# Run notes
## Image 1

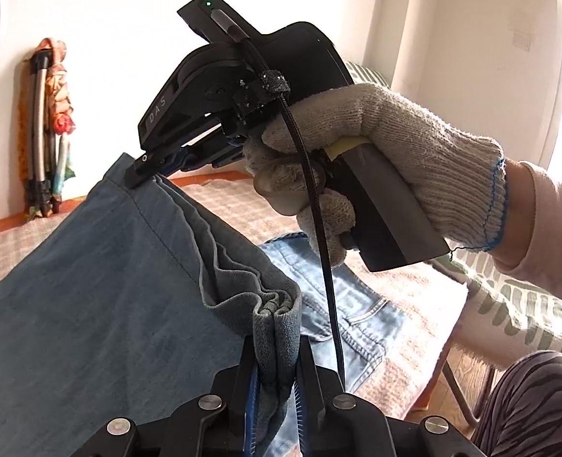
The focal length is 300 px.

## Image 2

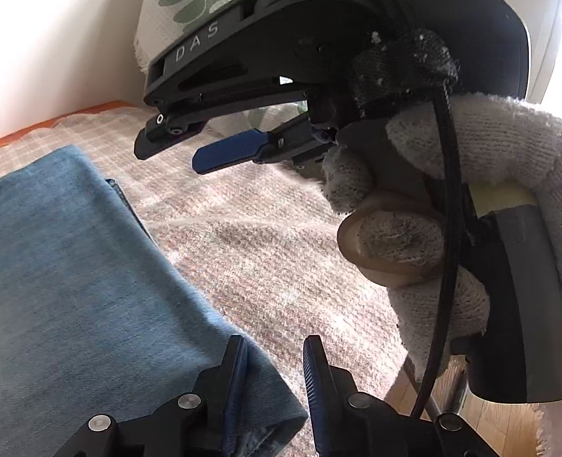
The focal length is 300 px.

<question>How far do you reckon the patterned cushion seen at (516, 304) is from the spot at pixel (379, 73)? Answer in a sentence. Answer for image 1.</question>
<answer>The Euclidean distance from the patterned cushion seen at (516, 304) to the spot at pixel (379, 73) measures 96.0 cm.</answer>
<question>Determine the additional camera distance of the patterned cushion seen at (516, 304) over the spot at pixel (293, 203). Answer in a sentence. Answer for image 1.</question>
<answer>Measured from the camera, the patterned cushion seen at (516, 304) sits behind the spot at pixel (293, 203) by 33.9 cm.</answer>
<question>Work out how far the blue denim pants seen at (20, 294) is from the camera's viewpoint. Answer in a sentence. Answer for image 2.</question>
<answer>The camera's distance to the blue denim pants seen at (20, 294) comes out to 11.1 cm.</answer>
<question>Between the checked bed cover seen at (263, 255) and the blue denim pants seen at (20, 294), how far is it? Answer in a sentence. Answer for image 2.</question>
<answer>In the real scene, the blue denim pants seen at (20, 294) and the checked bed cover seen at (263, 255) are separated by 17.1 cm, point to point.</answer>
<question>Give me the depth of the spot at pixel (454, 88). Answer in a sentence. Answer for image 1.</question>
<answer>The range from the camera to the spot at pixel (454, 88) is 110.5 cm.</answer>
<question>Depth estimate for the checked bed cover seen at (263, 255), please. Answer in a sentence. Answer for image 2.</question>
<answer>The checked bed cover seen at (263, 255) is at a depth of 22.8 cm.</answer>
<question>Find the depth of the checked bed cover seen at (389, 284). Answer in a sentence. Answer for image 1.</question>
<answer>The depth of the checked bed cover seen at (389, 284) is 41.3 cm.</answer>
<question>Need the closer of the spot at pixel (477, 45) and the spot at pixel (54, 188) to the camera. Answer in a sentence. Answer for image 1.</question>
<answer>Of the spot at pixel (477, 45) and the spot at pixel (54, 188), the one in front from the camera's view is the spot at pixel (54, 188).</answer>
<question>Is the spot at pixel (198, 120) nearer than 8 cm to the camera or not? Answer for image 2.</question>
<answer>No.</answer>
